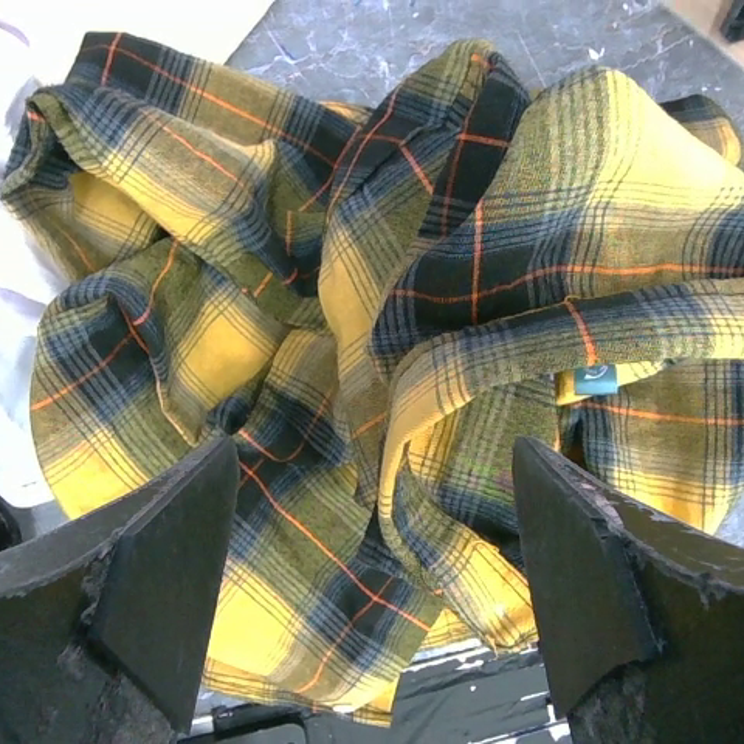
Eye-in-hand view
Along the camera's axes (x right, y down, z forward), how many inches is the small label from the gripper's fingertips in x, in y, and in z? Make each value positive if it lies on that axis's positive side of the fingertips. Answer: (3.1, -0.6, 2.7)
